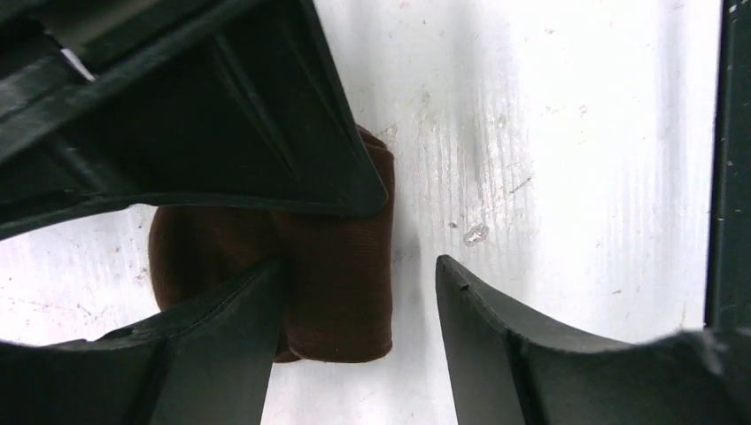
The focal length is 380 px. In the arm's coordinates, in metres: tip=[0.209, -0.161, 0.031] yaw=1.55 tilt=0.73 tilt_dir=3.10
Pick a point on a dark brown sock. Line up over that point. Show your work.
Dark brown sock: at (337, 250)
Where the gripper would land: (360, 260)
Error right in the picture ≈ -0.008 m
Error up in the picture ≈ 0.006 m
Picture right, in the arm's axes = (cos(yaw), sin(yaw)) = (cos(1.55), sin(1.55)) = (0.021, 1.000)
Picture up, in the arm's axes = (-sin(yaw), cos(yaw)) = (-1.000, 0.021)
Move = error right · picture right + error up · picture up = -0.008 · (0.021, 1.000) + 0.006 · (-1.000, 0.021) = (-0.006, -0.008) m
Goal = tip + move = (0.209, -0.161) + (-0.006, -0.008) = (0.203, -0.169) m
Length of the move = √((-0.006)² + (-0.008)²) = 0.010 m
Lined up before moving (within 0.02 m)? 0.010 < 0.02, so yes
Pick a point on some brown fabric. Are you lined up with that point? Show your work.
Brown fabric: at (207, 239)
Where the gripper would land: (360, 260)
Error right in the picture ≈ -0.061 m
Error up in the picture ≈ 0.008 m
Picture right, in the arm's axes = (cos(yaw), sin(yaw)) = (cos(1.55), sin(1.55)) = (0.021, 1.000)
Picture up, in the arm's axes = (-sin(yaw), cos(yaw)) = (-1.000, 0.021)
Move = error right · picture right + error up · picture up = -0.061 · (0.021, 1.000) + 0.008 · (-1.000, 0.021) = (-0.009, -0.061) m
Goal = tip + move = (0.209, -0.161) + (-0.009, -0.061) = (0.200, -0.222) m
Length of the move = √((-0.009)² + (-0.061)²) = 0.062 m
Lined up (within 0.02 m)? 0.062 ≥ 0.02, so no
